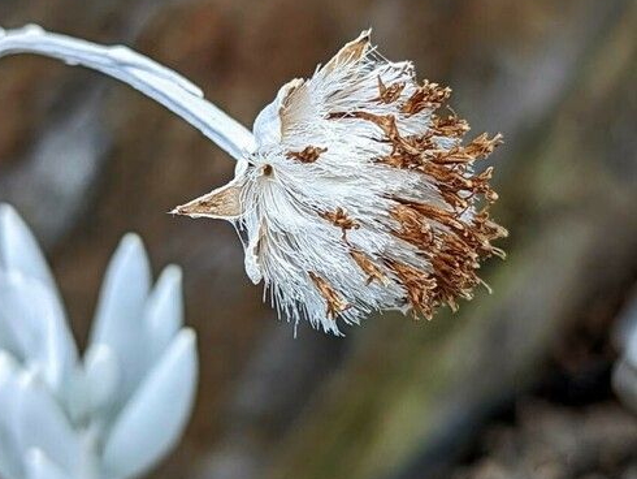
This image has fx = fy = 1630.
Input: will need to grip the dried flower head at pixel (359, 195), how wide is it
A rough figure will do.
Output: 2 cm
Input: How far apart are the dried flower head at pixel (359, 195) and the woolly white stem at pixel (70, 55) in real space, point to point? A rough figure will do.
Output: 2 cm
